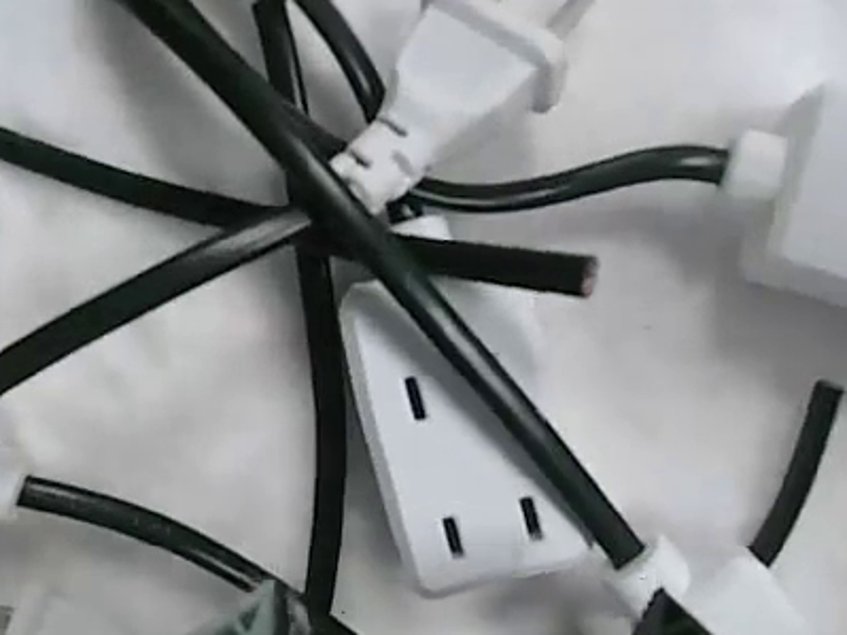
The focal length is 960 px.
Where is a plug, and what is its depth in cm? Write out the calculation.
Location: (476, 66)
Edges: (402, 50), (520, 113)
Span in pixels = sqrt((520 - 402)^2 + (113 - 50)^2) = 134 px
Physical span ≈ 1.9 cm
Depth = focal length * physical span / span in pixels = 960 * 1.9 / 134 = 13.6 cm
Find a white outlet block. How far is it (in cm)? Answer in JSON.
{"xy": [476, 519], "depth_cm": 14.2}
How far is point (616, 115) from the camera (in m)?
0.138
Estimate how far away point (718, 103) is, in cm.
13.6
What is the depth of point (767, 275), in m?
0.139
